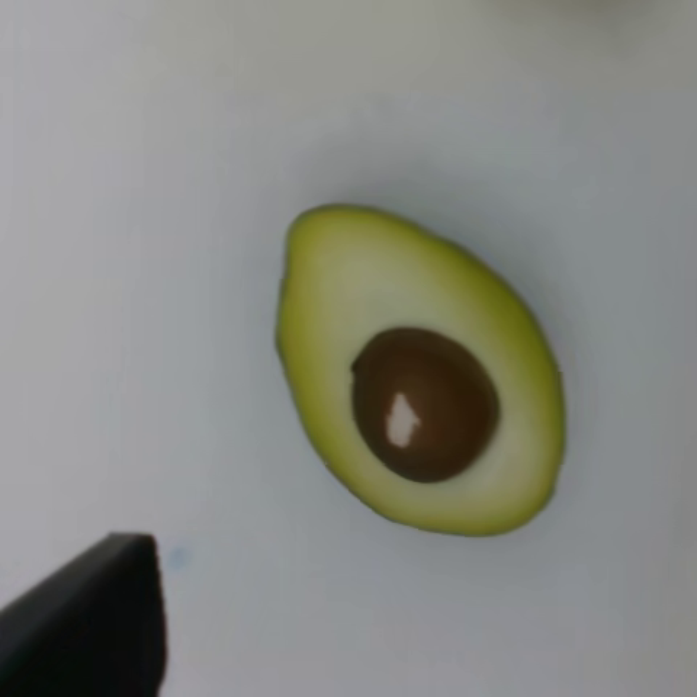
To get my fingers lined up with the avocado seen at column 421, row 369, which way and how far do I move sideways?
1.4 centimeters left

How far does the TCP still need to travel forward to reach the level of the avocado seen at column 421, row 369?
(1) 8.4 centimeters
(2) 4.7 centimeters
(1) 8.4 centimeters

